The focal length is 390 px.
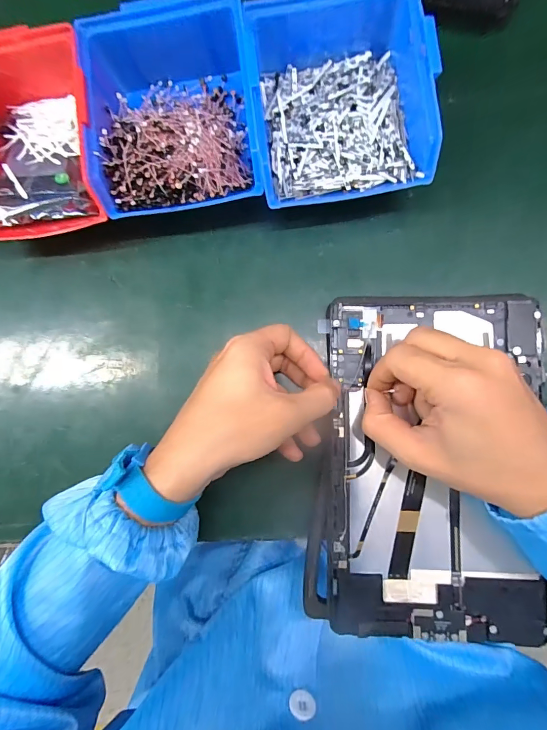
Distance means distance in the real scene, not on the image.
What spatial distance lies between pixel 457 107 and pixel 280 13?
0.516 feet

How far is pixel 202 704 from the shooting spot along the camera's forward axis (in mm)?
239

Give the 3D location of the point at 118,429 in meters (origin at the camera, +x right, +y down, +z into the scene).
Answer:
(-0.131, 0.055, 0.328)

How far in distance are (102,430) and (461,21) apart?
0.445m

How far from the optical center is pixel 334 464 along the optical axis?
0.288 meters

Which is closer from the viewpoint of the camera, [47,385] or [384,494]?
[384,494]

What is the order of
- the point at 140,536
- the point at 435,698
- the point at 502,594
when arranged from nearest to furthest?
the point at 140,536 → the point at 502,594 → the point at 435,698

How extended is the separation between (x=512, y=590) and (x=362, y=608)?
0.341 feet

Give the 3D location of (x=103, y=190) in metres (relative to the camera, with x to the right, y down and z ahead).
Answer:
(-0.126, -0.128, 0.292)

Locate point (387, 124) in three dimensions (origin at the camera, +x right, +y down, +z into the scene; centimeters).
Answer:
(8.8, -18.5, 30.8)

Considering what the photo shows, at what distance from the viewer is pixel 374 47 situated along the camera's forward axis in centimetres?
32.7

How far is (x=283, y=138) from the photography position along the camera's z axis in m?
0.319

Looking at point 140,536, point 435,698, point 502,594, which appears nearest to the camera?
point 140,536

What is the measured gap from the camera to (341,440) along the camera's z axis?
290 millimetres

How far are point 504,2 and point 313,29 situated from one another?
6.08 inches

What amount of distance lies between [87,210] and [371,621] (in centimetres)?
37.9

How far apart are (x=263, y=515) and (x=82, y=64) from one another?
14.49 inches

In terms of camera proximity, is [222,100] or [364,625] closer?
[364,625]

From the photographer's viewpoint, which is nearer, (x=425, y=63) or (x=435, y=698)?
(x=425, y=63)

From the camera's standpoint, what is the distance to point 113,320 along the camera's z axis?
13.30 inches

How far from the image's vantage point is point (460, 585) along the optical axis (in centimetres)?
27.4

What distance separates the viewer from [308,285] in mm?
330

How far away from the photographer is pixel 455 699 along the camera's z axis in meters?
0.298
